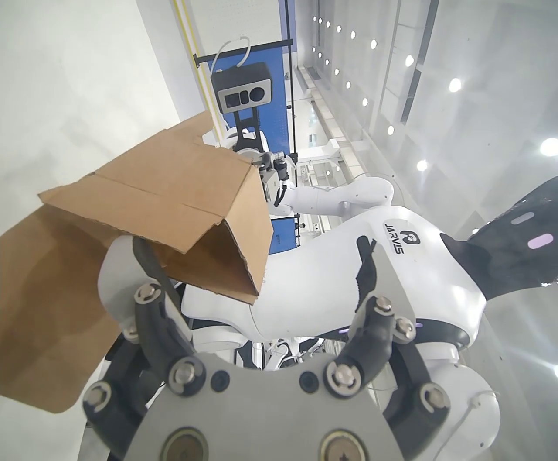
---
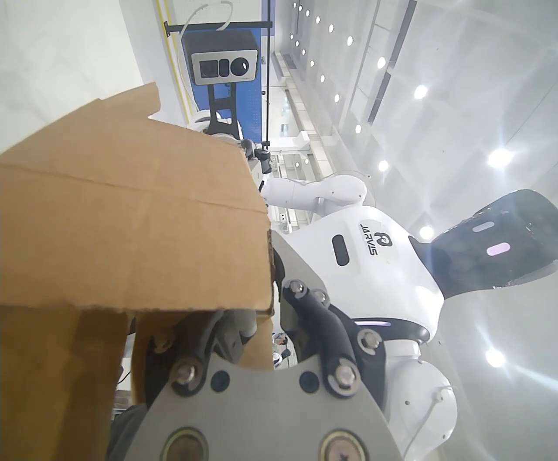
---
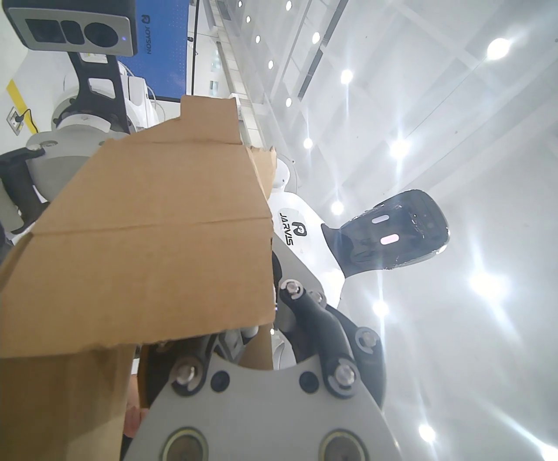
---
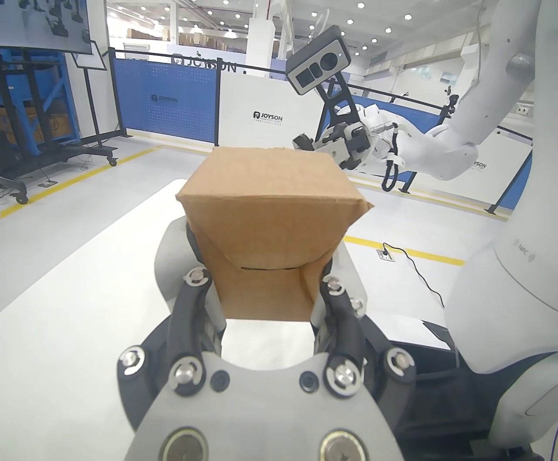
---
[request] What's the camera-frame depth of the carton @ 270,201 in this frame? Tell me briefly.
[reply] Estimated at 0.08 m.
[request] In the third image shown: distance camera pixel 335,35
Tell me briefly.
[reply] Approximately 4.17 m.
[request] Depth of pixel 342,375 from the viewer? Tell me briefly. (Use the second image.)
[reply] 0.06 m.
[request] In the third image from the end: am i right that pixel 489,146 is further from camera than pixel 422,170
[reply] No.
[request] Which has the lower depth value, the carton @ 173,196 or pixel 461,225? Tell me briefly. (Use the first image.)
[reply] The carton @ 173,196, I think.
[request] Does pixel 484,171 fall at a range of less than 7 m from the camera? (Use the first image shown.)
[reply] Yes.
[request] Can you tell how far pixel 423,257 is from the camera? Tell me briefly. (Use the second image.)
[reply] Close to 0.41 m.
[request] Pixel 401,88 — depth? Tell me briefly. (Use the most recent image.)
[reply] 4.04 m.
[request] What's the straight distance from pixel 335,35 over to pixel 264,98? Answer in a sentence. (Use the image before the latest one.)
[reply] It's about 2.29 m.
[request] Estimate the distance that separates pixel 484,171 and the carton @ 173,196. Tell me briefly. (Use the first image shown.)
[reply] Best guess: 5.01 m.
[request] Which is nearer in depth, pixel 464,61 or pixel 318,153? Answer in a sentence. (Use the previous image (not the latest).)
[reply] Pixel 464,61 is in front.
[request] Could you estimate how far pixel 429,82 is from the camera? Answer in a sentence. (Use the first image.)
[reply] I'd say 3.83 m.
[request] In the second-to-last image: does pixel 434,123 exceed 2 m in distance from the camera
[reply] Yes.
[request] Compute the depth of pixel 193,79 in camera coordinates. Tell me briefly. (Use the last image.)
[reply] Roughly 2.65 m.
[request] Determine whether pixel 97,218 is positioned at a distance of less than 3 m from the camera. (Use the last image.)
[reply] Yes.
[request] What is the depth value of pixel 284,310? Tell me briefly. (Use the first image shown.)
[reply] Approximately 0.45 m.
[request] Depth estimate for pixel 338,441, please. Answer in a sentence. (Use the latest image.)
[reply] I'd say 0.05 m.
